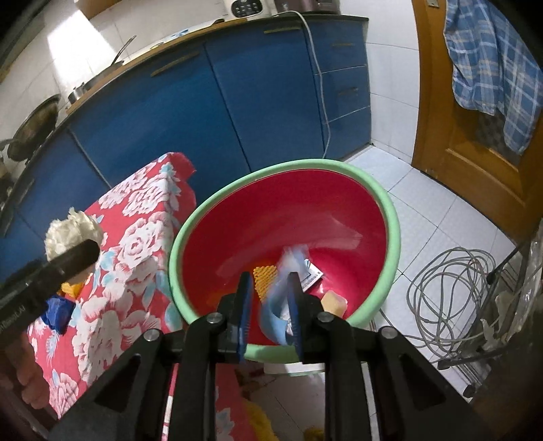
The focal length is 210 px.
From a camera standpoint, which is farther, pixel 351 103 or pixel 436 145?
pixel 351 103

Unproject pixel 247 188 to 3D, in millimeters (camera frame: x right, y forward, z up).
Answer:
(-33, 299, 52)

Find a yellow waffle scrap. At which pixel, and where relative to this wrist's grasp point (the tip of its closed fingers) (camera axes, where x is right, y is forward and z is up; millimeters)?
(265, 275), offset (-11, 271, -63)

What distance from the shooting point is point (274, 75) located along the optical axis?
0.592 meters

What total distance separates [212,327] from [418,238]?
86.7 centimetres

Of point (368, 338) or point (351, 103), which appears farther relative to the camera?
point (351, 103)

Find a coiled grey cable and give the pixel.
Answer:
(455, 299)

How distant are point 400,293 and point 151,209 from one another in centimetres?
73.6

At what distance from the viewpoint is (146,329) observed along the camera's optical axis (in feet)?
0.501

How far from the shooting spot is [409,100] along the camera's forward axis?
70.0cm

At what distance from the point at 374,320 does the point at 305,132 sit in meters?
0.764

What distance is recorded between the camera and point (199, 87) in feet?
1.655

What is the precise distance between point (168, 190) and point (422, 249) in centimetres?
83.9

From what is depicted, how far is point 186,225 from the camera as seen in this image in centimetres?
24.9

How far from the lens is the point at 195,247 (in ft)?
0.833

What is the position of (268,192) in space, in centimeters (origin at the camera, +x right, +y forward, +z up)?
(-0.2, 30.8, 4.8)

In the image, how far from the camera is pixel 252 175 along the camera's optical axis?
0.966 ft

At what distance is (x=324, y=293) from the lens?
380 millimetres

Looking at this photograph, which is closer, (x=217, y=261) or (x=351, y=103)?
(x=217, y=261)
